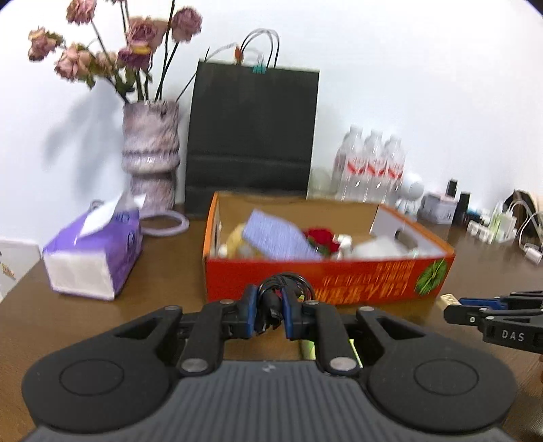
Prompt: If the camera's axes are x right, y down, z forward, what are the coordinates of the red flower relative to the camera, in cm?
Response: (6.8, 1.2, 34.8)

